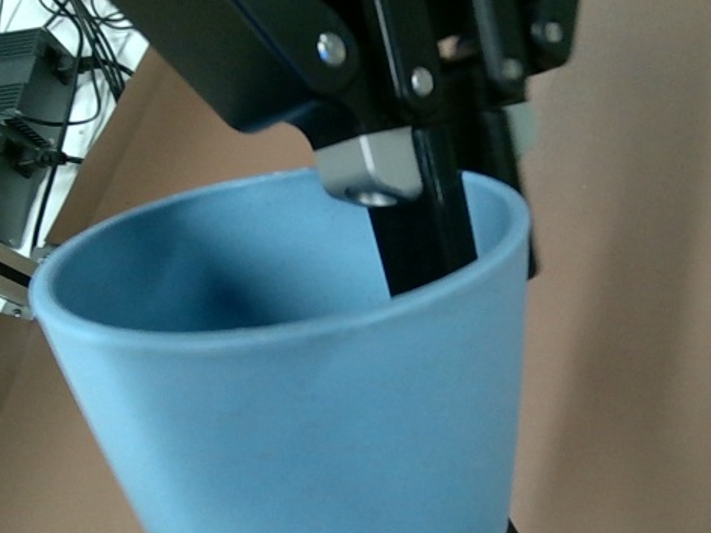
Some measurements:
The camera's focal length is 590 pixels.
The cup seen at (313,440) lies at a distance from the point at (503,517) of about 5.5 cm.
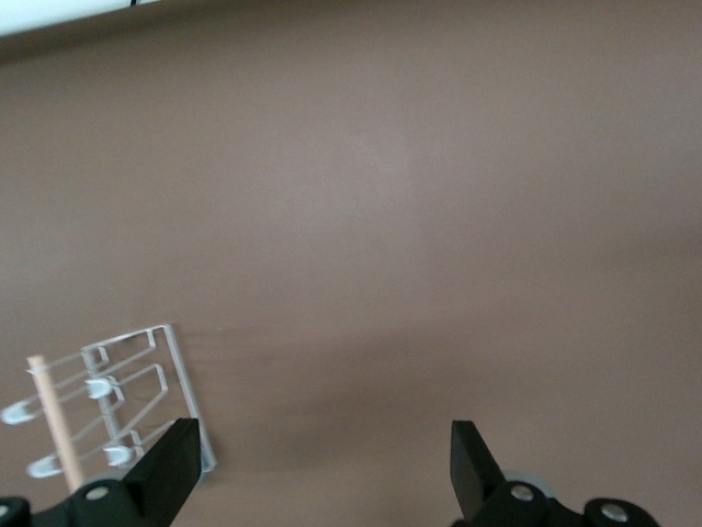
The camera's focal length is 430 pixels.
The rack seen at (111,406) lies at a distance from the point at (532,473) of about 62.6 cm.
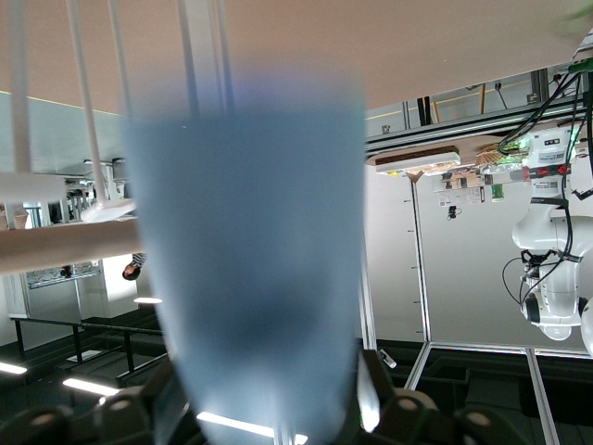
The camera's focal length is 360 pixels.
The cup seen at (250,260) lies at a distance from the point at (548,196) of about 129.7 cm.
